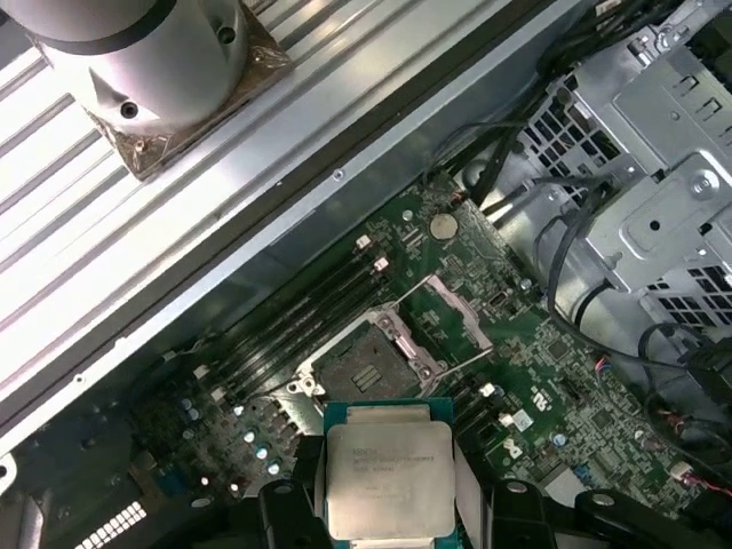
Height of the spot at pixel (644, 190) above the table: 3.8 in
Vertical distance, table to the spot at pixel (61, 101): 0.0 in
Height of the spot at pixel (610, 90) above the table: 3.8 in
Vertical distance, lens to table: 13.9 in
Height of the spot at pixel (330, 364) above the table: 0.8 in
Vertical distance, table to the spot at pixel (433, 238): 0.7 in
